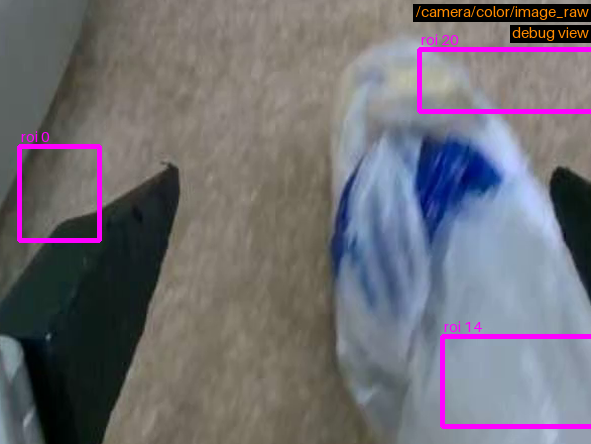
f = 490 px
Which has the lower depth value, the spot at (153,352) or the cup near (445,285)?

the cup near (445,285)

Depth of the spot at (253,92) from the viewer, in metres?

0.264 m

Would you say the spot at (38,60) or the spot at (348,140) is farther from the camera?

the spot at (38,60)

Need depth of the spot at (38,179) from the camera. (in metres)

0.248 m

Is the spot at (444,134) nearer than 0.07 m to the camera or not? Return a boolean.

false

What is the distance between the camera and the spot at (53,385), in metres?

0.079 m

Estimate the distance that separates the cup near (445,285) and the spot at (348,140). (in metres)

0.056 m

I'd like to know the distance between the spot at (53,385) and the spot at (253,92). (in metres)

0.199 m

